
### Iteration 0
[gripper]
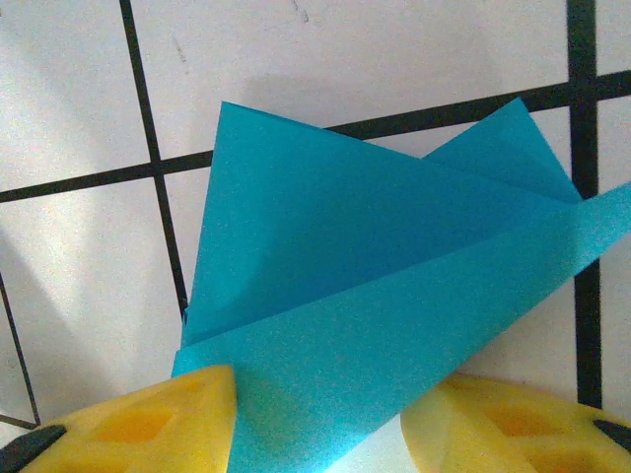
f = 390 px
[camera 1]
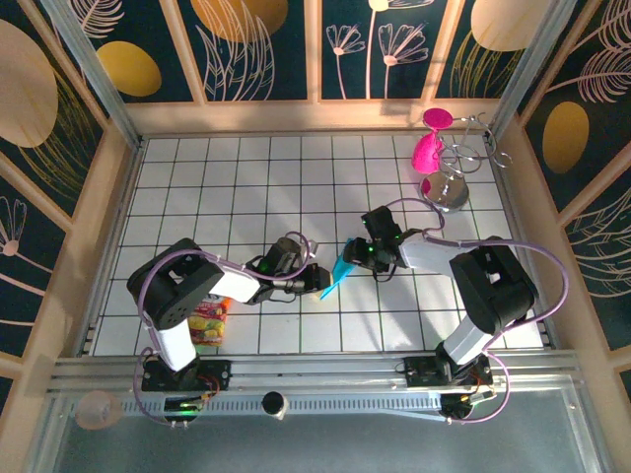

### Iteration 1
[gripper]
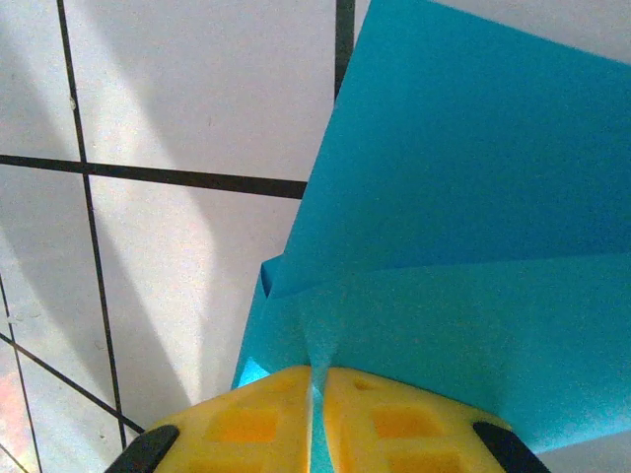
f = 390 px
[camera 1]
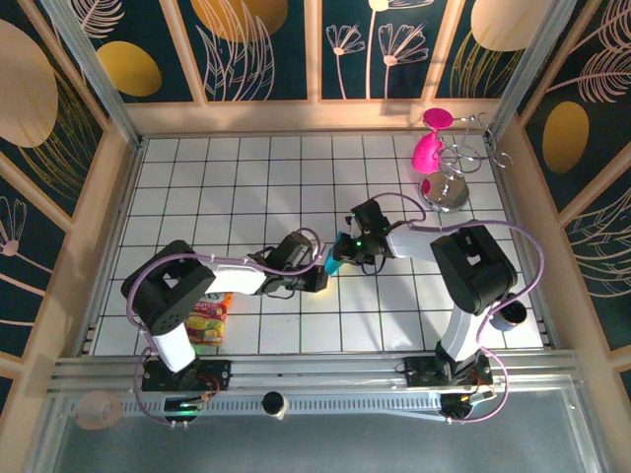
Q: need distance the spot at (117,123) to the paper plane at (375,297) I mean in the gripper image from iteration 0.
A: 3.5 inches.
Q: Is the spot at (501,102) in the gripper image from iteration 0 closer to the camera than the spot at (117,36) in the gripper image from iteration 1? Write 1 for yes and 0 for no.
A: 1
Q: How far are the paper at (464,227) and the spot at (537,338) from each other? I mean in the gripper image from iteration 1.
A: 0.9 inches.
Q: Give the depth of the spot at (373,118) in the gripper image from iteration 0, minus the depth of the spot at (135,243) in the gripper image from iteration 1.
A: -1.7 inches.
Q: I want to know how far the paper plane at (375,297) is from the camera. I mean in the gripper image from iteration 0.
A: 2.9 inches.
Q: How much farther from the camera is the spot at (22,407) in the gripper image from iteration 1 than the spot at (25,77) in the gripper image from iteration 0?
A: 4.0 inches.
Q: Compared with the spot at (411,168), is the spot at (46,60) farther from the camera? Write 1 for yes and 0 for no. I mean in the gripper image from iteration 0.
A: 1
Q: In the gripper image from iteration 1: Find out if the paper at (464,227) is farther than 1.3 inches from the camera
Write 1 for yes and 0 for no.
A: 1
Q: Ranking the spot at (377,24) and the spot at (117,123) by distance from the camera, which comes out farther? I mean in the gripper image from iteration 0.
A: The spot at (117,123).
